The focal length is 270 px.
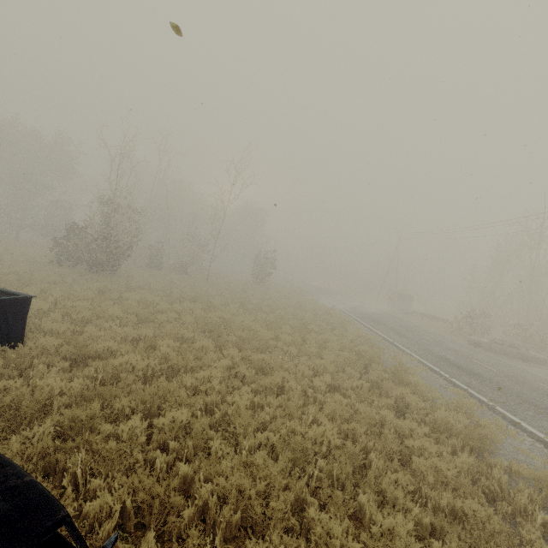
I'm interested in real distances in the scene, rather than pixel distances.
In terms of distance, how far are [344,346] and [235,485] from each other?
9684 millimetres

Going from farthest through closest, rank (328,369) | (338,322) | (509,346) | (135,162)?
1. (135,162)
2. (509,346)
3. (338,322)
4. (328,369)

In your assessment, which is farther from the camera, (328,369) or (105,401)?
(328,369)

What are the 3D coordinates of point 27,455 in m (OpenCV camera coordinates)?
(-3.41, 2.52, 3.79)

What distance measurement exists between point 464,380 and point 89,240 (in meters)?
22.2

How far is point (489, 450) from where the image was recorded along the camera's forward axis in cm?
628

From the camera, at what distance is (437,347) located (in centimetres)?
1636

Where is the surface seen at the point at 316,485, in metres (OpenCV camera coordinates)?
(0.67, 3.34, 4.32)

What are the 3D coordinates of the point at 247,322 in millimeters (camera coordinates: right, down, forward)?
(-1244, 2305, 13055)

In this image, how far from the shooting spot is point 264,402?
6.64 m

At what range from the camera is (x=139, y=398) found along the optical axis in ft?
17.5

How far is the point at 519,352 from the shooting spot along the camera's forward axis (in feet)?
60.5

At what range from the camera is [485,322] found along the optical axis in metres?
23.6

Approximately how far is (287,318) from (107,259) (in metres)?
13.0

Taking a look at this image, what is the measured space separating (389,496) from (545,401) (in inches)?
398

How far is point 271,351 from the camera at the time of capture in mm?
10344

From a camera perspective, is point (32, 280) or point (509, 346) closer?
point (32, 280)

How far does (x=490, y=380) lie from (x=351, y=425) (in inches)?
370

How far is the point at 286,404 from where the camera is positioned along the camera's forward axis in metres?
6.89

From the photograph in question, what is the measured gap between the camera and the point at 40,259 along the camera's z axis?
20.8 metres

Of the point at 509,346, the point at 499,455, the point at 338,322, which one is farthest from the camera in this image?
the point at 509,346

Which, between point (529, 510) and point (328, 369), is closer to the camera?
point (529, 510)
